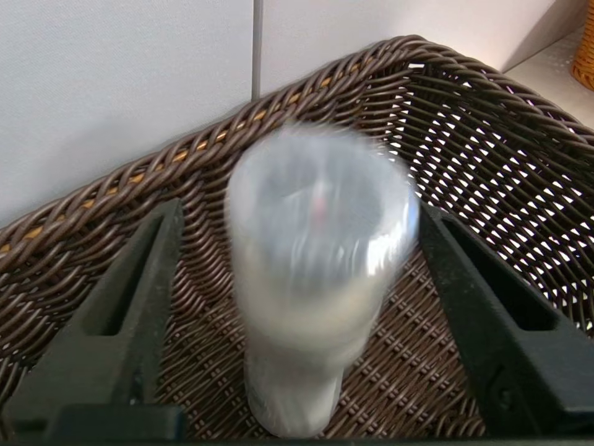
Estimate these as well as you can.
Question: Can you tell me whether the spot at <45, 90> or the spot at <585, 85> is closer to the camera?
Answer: The spot at <45, 90>

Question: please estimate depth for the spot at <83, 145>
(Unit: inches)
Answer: About 5.5 inches

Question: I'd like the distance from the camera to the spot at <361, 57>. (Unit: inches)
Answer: About 8.3 inches

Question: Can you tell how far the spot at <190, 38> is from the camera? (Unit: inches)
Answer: About 5.6 inches

